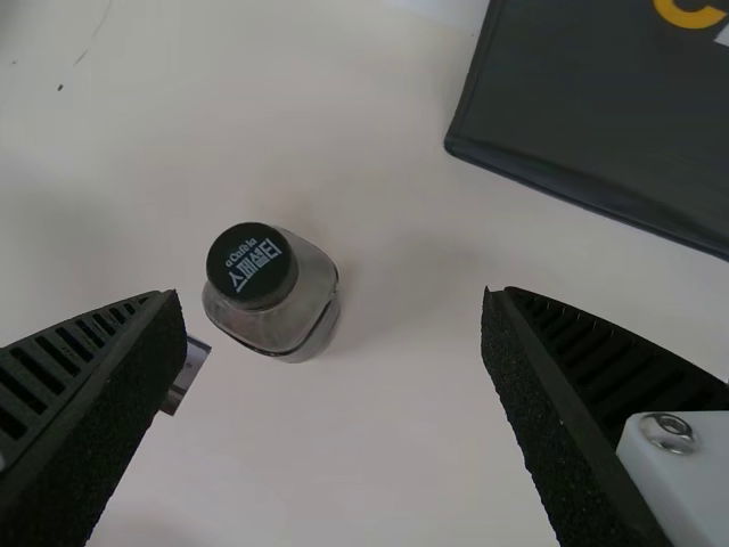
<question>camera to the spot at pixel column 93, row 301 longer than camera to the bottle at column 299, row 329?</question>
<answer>Yes</answer>
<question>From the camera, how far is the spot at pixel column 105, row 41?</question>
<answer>~43.3 centimetres</answer>
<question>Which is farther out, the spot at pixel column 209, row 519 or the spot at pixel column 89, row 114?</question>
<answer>The spot at pixel column 89, row 114</answer>
